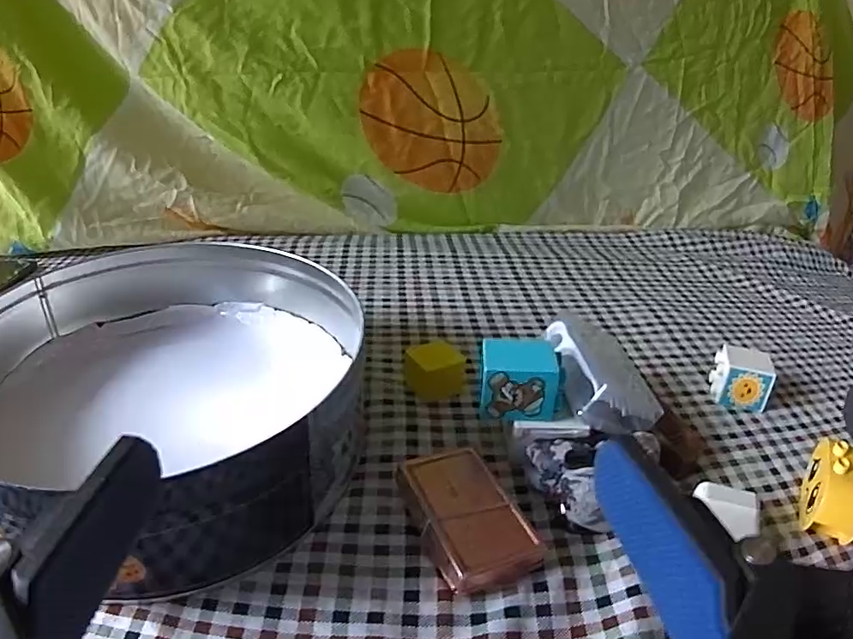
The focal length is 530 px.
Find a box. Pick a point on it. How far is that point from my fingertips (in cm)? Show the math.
Where the fingertips would meet: pixel (373, 427), depth ≈ 13.1 cm
Box: pixel (520, 376), depth ≈ 24.6 cm
Ahead = object depth − fingertip depth = 24.6 − 13.1 = 11.5 cm
Right of the fingertips ≈ 7.1 cm
Down from the fingertips ≈ 0.7 cm
Distance = √(ahead² + right² + down²) = √(11.5² + 7.1² + 0.7²) = 13.5 cm
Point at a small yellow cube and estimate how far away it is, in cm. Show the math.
Pixel: (435, 368)
Edges: (404, 370), (465, 370)
Apparent span = 465 − 404 = 61 px
True span ≈ 3.7 cm
Depth = focal length × true span / apparent span = 530 × 3.7 / 61 = 32.1 cm
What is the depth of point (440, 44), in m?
0.487
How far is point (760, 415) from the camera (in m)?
0.276
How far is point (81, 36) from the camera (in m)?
0.455
